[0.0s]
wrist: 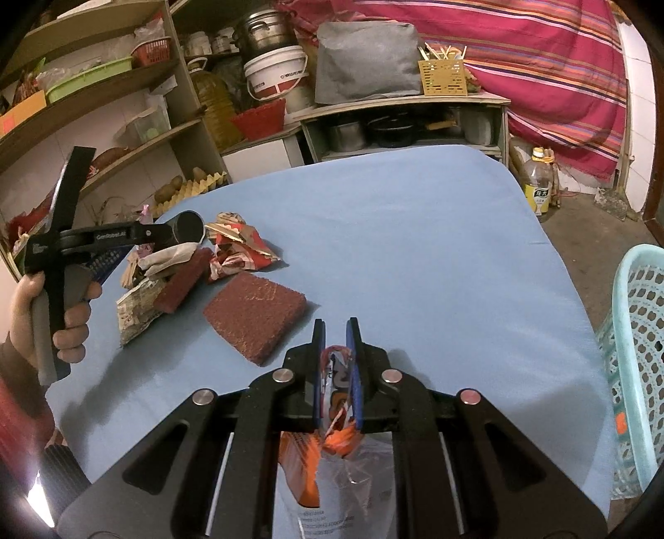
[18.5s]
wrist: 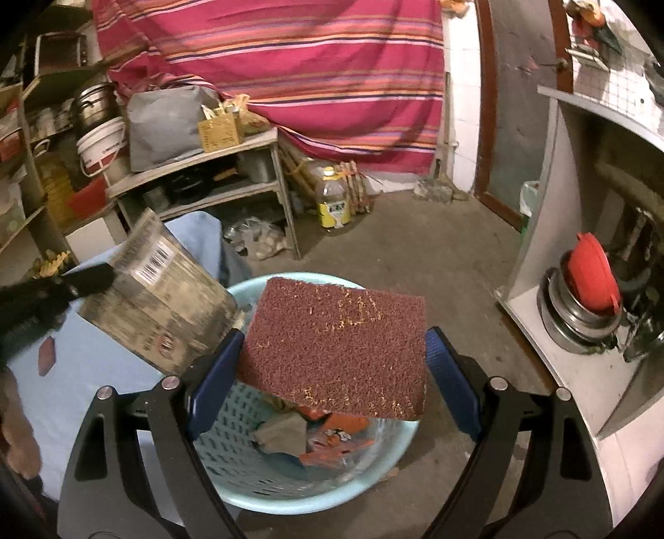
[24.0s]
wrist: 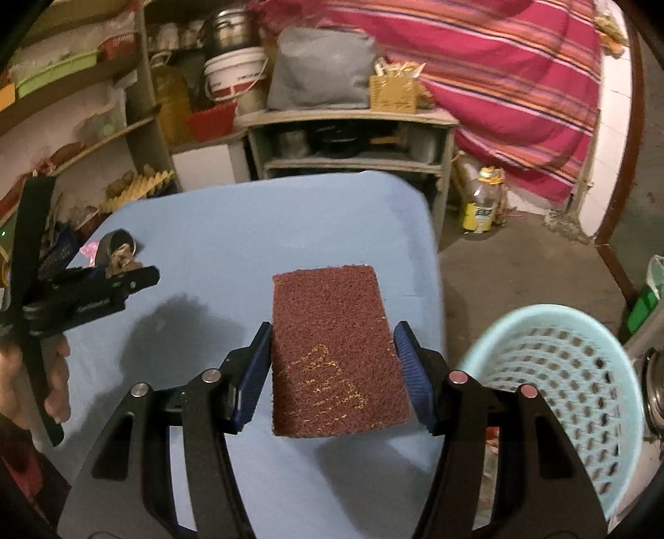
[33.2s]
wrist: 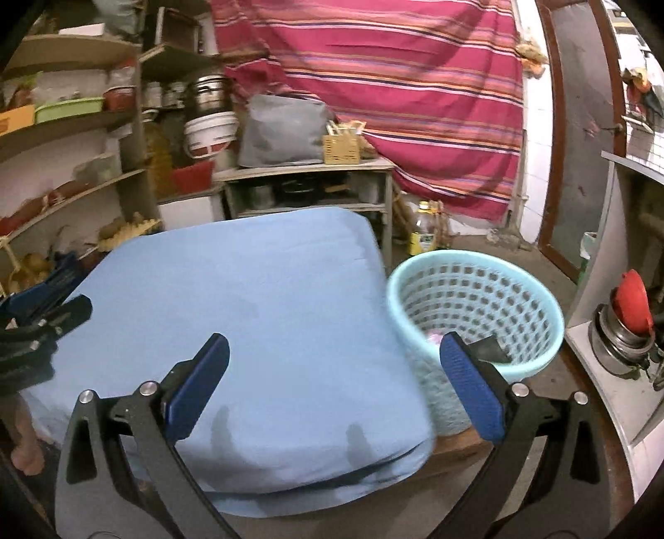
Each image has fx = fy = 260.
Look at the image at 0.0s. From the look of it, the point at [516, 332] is 5.1 in from the camera.
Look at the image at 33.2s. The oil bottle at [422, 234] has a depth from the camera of 50.3 in.
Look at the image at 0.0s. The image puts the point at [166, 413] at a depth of 5.7 in.
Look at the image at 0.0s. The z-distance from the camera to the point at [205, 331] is 8.1 in.
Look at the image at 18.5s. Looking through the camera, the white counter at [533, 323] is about 22.5 in away.
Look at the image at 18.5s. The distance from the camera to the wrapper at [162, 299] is 6.1 in.
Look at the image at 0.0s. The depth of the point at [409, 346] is 5.9 in.
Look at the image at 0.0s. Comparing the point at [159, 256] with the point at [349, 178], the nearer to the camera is the point at [159, 256].
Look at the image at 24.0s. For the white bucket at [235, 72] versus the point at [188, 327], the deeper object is the white bucket at [235, 72].
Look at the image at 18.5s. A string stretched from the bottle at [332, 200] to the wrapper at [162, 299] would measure 43.3 in.
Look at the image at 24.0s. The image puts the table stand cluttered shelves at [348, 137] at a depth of 34.7 in.
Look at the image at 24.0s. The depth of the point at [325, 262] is 11.1 in.
